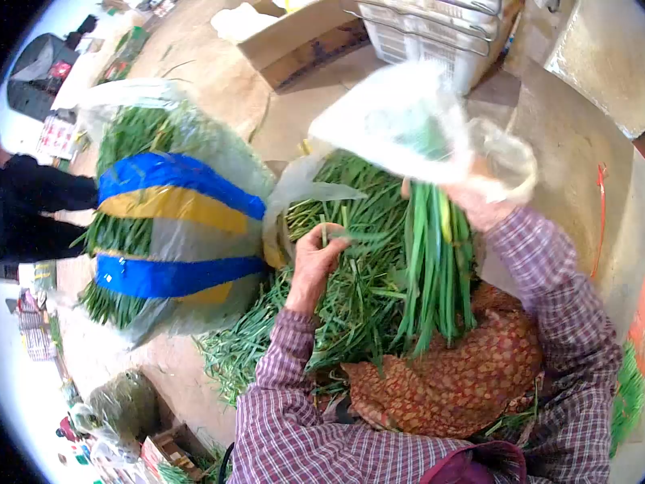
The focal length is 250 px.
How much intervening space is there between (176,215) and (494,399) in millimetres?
523

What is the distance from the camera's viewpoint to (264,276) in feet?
2.169

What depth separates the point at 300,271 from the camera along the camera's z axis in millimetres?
371

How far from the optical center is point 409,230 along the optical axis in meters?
0.232

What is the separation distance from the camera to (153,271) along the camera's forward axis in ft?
1.085

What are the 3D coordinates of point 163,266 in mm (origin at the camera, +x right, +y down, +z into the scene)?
(-258, 38, 338)

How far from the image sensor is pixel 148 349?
0.985 metres

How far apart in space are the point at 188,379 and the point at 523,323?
1.209 metres

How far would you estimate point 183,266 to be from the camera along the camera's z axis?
1.220 feet

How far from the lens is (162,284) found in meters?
0.344

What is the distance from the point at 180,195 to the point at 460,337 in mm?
471

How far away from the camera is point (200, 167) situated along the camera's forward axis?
37.7 cm

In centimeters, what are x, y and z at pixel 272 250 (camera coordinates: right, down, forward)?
(-13.2, 2.3, 64.7)

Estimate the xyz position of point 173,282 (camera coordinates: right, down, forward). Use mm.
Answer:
(-253, 67, 361)

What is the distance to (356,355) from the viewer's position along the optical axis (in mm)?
510

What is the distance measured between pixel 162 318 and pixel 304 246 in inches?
10.82
